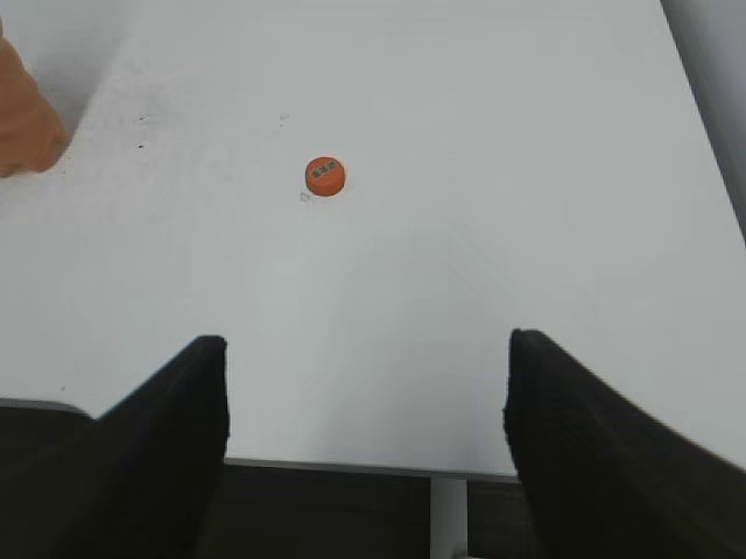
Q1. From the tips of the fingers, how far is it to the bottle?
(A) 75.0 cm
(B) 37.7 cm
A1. (B)

